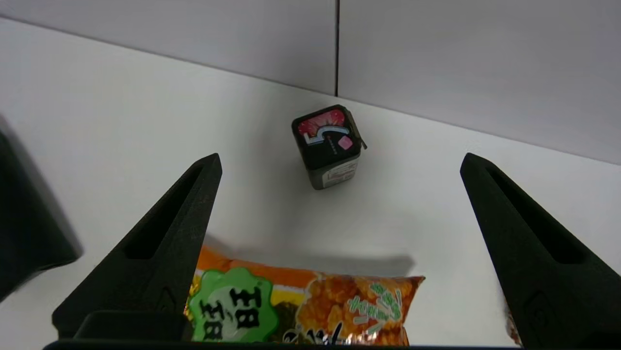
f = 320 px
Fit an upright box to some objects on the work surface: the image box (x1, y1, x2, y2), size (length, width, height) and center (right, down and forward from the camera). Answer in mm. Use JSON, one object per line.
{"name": "black object", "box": [292, 105, 366, 190], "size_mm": [46, 45, 86], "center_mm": [15, -15, 275]}

